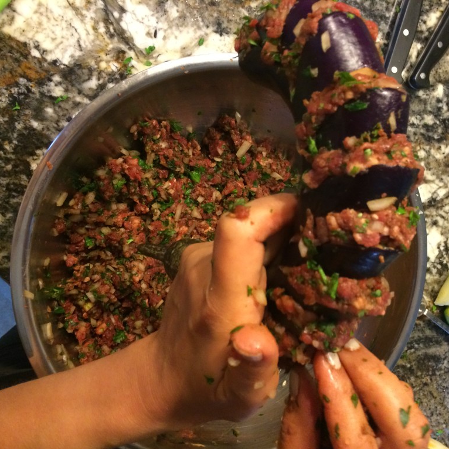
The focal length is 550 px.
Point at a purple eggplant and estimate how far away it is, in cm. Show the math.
Pixel: (359, 190)
Opposite edges: (299, 205), (417, 174)
Apparent size = √((417 − 299)² + (205 − 174)²) = 122 px
Real size ≈ 6.7 cm
Depth = focal length × real size ÷ apparent size = 550 × 6.7 ÷ 122 = 30.2 cm
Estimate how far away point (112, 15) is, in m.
0.523
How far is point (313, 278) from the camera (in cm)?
31.9
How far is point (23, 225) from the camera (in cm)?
41.3
